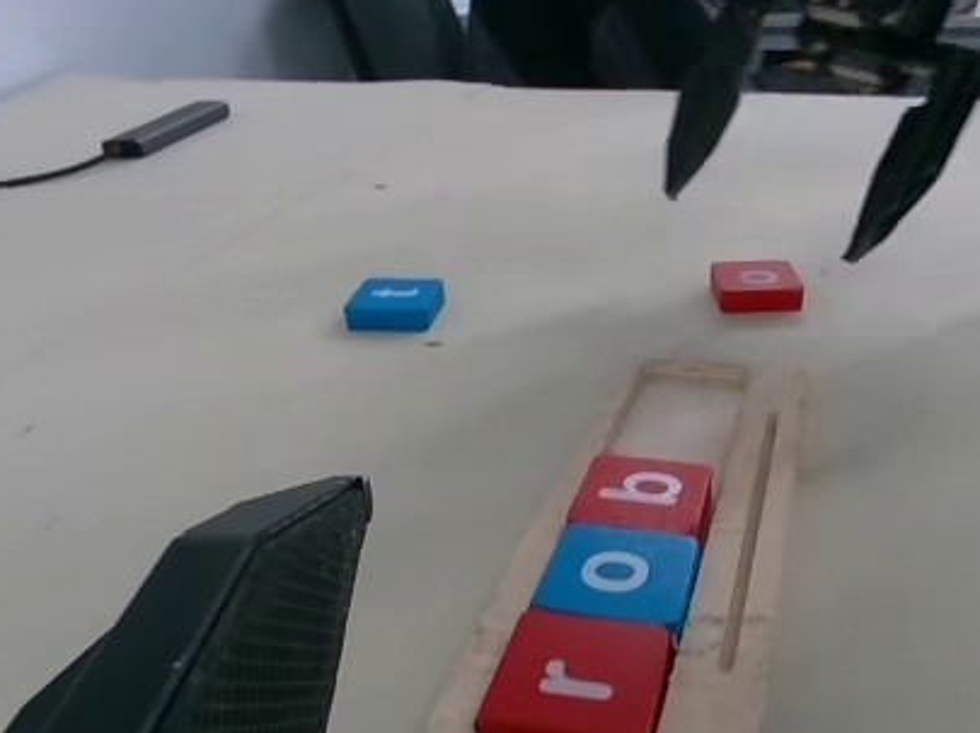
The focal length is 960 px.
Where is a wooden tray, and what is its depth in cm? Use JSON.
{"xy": [727, 417], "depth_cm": 31.0}
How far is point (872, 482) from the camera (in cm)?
28.1
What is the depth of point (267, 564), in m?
0.074
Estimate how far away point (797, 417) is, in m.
0.306
